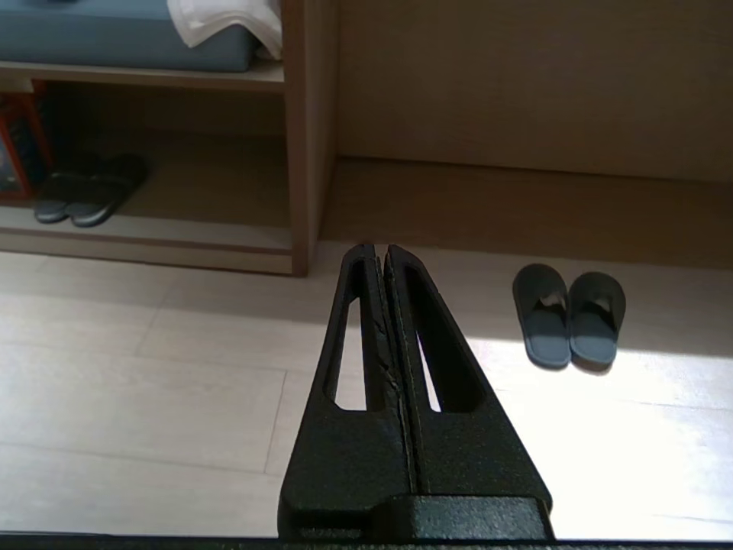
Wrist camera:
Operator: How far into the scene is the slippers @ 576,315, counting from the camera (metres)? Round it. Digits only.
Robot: 1.00
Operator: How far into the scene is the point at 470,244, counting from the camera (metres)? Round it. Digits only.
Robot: 1.18
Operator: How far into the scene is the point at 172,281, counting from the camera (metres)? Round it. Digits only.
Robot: 1.04
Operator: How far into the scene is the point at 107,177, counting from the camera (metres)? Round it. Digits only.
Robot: 1.13
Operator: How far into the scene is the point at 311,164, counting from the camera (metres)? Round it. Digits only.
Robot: 0.95
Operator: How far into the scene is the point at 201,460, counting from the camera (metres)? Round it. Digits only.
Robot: 0.76
